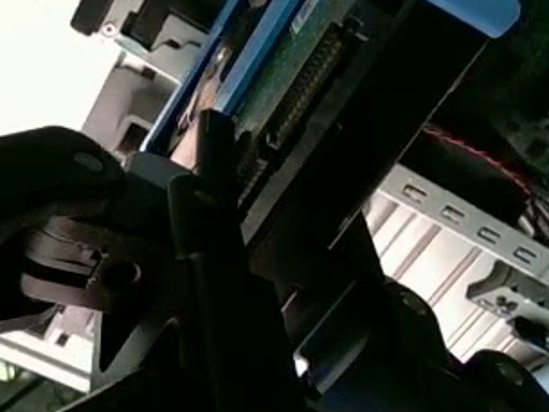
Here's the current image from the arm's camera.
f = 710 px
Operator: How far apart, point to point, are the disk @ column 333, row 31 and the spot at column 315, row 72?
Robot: about 0.8 cm
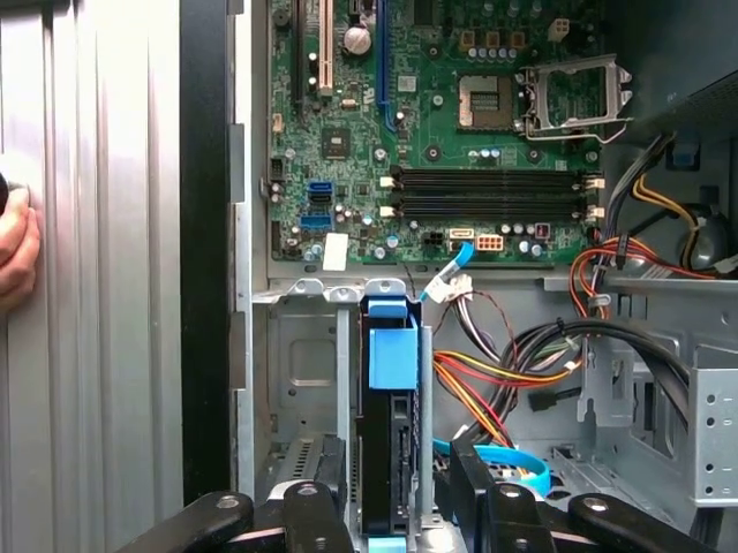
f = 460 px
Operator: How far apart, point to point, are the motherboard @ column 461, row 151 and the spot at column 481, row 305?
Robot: about 11.7 cm
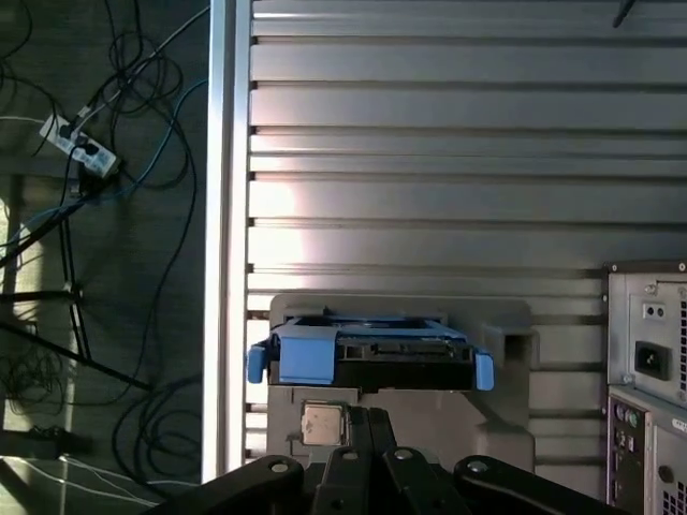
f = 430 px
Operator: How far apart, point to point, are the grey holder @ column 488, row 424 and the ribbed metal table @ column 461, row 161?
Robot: about 22.1 cm
